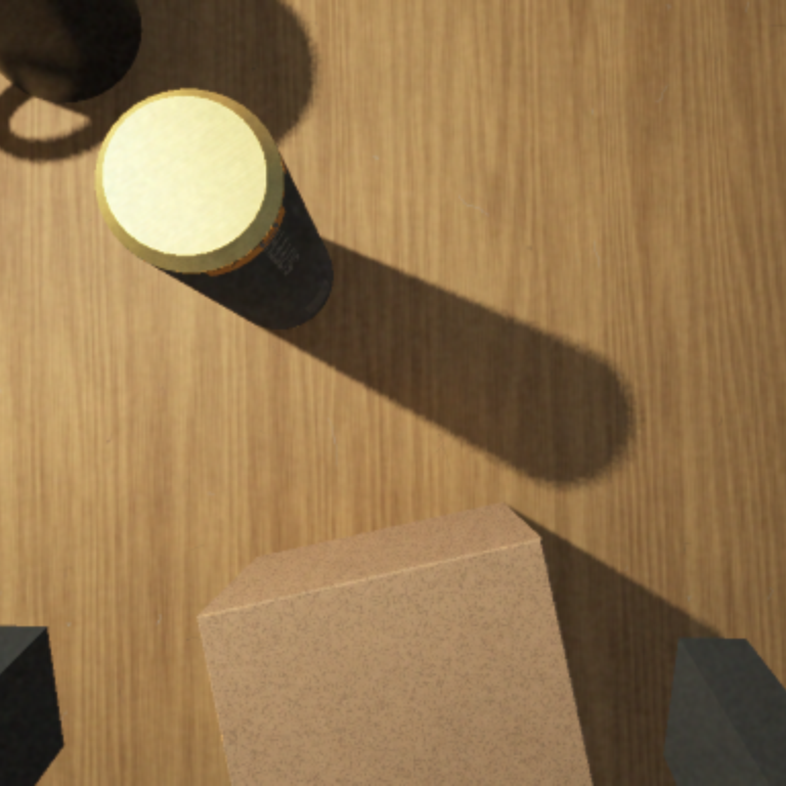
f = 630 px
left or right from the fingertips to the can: left
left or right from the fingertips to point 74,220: left
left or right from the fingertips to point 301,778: left
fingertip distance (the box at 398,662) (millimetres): 120
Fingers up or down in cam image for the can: up
